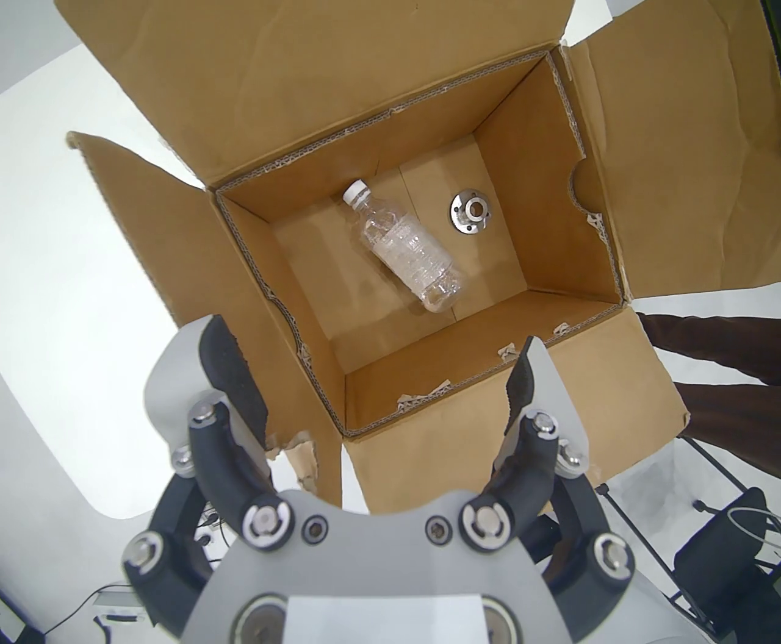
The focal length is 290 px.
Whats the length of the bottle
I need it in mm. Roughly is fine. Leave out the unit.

187

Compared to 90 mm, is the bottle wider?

Nope

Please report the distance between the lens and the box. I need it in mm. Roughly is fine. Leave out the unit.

300

